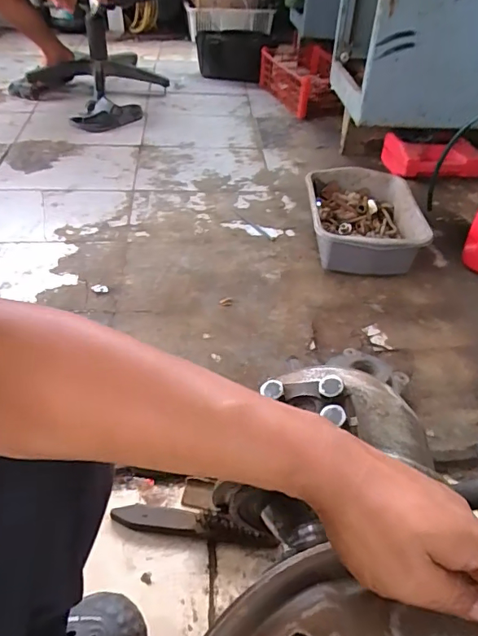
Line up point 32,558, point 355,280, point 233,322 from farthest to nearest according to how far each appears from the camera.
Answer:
point 355,280 > point 233,322 > point 32,558

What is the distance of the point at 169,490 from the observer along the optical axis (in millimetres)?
728

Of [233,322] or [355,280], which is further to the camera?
[355,280]

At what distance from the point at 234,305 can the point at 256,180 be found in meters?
0.516

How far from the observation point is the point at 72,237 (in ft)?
3.722

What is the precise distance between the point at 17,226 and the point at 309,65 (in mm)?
1241

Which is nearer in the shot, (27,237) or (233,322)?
(233,322)

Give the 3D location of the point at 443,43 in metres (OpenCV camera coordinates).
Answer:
(0.464, -0.624, 1.052)

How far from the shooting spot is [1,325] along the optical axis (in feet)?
0.851

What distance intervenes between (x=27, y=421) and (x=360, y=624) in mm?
224

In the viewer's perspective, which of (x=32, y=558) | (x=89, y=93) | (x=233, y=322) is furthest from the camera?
(x=89, y=93)

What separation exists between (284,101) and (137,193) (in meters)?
0.728

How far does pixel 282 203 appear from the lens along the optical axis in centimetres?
129.1

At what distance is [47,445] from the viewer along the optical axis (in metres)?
0.272

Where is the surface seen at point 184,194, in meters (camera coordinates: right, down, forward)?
(-0.148, -0.339, 1.305)

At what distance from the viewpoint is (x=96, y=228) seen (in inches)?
45.92

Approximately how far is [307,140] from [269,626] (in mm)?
1466

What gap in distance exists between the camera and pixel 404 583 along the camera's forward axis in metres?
0.241

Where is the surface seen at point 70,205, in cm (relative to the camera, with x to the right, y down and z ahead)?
(-43.0, -29.0, 123.0)

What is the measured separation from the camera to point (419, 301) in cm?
102.7

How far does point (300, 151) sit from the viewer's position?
1.488 meters

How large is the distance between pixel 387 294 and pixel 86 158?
93.4 centimetres
